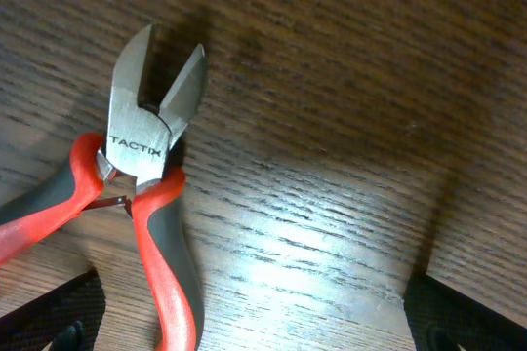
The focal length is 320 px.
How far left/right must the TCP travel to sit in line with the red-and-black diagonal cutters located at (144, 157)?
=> Approximately 2.2 cm left.
